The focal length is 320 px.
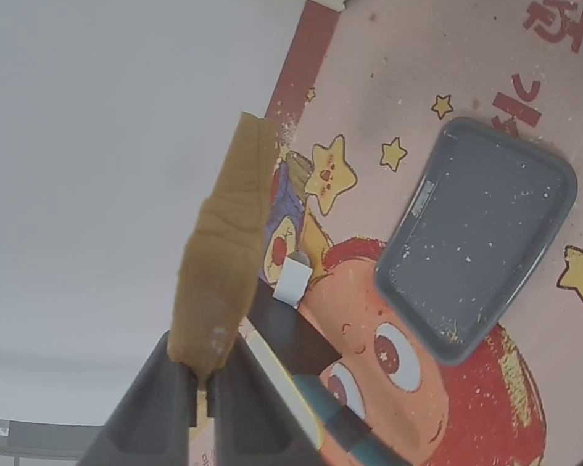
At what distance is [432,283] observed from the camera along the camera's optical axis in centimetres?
25.7

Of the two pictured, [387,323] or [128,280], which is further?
[128,280]

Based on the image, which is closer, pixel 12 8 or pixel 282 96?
pixel 12 8

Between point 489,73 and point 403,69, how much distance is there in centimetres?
8.6

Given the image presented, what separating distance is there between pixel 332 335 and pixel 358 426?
11.2 centimetres

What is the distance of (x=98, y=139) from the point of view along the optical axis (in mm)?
408

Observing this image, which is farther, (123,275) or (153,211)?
(123,275)

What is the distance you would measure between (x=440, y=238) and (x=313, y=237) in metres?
0.166

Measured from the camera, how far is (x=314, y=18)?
1.243 feet

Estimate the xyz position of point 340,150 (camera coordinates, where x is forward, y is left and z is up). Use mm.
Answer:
(356, -56, 90)

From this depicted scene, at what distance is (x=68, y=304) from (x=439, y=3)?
0.853 meters

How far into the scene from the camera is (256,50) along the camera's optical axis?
0.416 metres

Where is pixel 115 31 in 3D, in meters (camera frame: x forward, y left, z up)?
(0.315, 0.217, 0.257)

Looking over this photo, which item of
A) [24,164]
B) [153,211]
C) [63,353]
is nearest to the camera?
[24,164]

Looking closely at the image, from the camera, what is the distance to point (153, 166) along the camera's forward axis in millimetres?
481

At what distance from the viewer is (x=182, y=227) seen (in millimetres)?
596

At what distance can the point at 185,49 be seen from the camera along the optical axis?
14.63 inches

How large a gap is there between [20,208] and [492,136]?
0.641 metres

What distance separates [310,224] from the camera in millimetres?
398

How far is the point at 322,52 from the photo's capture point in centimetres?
37.2

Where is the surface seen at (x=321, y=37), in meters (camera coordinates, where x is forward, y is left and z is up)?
(0.372, -0.050, 0.246)

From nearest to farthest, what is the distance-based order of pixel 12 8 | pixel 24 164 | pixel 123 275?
pixel 12 8 → pixel 24 164 → pixel 123 275

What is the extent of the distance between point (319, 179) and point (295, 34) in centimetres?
22.8
